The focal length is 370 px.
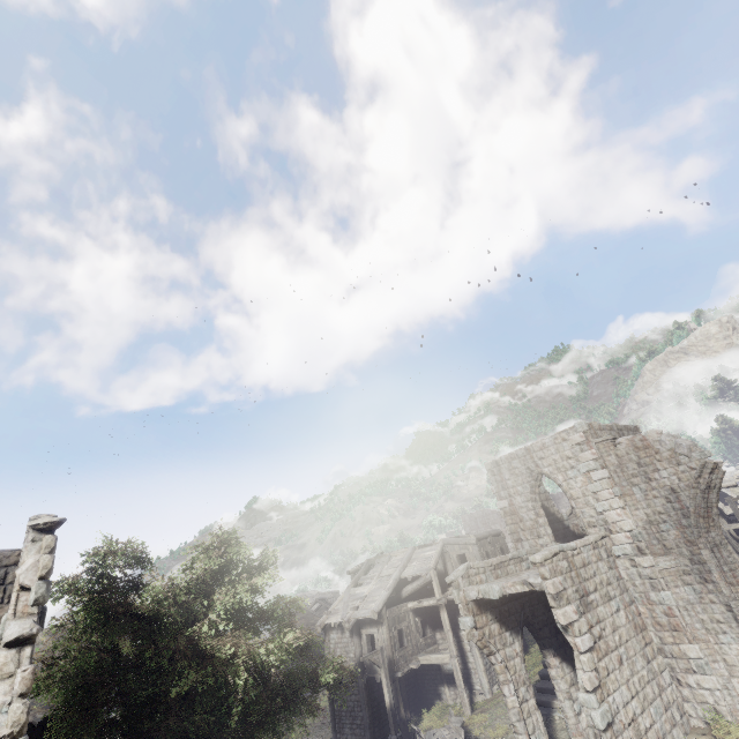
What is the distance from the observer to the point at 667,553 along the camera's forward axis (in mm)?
14125

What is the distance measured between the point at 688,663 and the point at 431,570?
12575 millimetres

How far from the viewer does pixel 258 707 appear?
1109cm

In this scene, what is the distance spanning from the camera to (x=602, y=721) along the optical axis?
10602 mm

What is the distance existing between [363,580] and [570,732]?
48.8 feet

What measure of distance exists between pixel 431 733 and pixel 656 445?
639 inches

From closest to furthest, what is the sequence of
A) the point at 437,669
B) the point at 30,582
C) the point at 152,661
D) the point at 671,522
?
the point at 30,582
the point at 152,661
the point at 671,522
the point at 437,669

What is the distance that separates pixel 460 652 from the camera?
22.7 meters

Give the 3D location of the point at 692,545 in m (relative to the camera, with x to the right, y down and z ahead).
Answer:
(11.87, 6.48, 13.59)

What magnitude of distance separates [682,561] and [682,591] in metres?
1.03

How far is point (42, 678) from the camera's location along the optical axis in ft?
36.5

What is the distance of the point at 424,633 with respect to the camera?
80.3 ft

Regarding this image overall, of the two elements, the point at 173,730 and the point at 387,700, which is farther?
the point at 387,700

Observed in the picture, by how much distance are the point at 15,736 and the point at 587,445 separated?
18658mm

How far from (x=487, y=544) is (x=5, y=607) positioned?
24081 mm

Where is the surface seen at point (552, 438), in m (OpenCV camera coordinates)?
(8.84, 3.32, 17.84)

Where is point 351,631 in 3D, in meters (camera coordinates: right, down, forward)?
(-1.10, 16.03, 22.64)

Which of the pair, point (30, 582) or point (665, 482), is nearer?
point (30, 582)

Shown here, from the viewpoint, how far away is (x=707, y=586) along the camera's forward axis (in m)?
13.1

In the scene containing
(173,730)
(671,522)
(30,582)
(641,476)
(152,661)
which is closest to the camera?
(30,582)

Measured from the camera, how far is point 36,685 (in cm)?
1073

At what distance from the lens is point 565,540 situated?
20719 millimetres

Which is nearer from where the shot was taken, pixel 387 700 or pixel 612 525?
pixel 612 525
